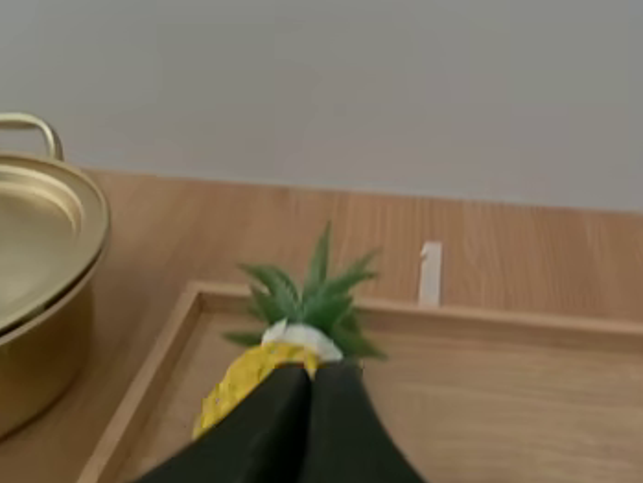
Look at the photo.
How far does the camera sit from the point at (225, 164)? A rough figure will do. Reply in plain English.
Somewhere near 0.53 m.
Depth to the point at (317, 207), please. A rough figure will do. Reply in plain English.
Maybe 0.51 m.
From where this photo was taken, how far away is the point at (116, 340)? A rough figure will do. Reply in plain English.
About 0.40 m from the camera.
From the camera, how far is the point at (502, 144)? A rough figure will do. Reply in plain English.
Close to 0.48 m.
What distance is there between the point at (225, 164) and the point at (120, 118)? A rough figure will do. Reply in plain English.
approx 0.08 m
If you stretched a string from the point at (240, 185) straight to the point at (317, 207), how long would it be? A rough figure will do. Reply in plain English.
Just about 0.07 m.
